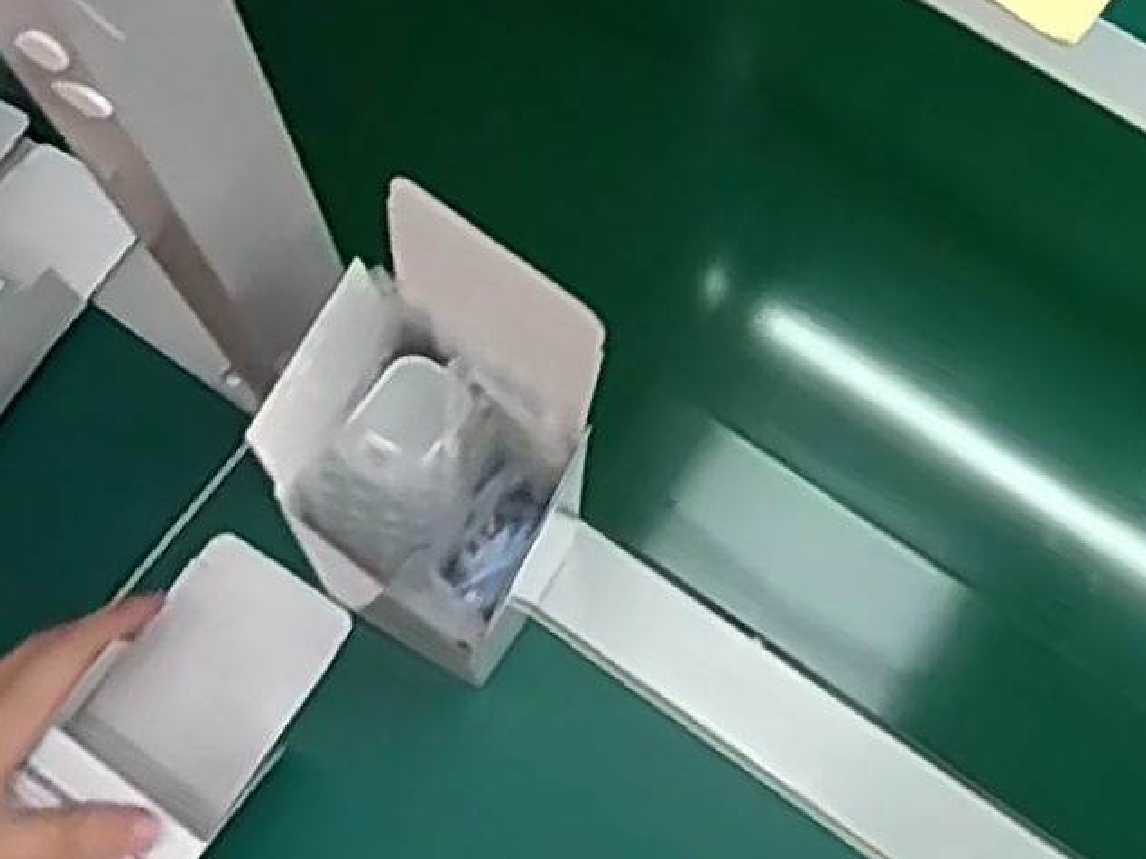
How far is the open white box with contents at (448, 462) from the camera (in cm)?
41.8
